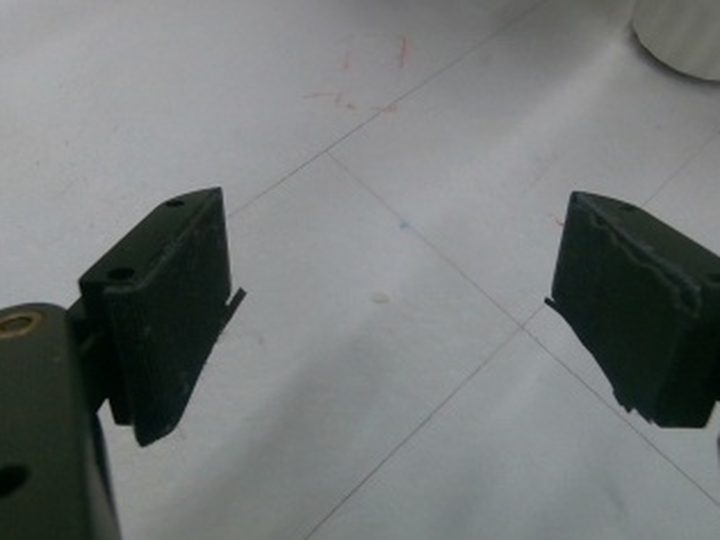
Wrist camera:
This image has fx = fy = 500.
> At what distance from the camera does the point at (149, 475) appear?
approximately 130 mm
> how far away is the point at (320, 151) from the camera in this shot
approximately 180 mm
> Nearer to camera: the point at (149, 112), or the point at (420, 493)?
the point at (420, 493)
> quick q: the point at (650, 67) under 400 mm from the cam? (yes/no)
yes
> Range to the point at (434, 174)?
approximately 175 mm
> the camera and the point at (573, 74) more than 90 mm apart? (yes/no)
yes
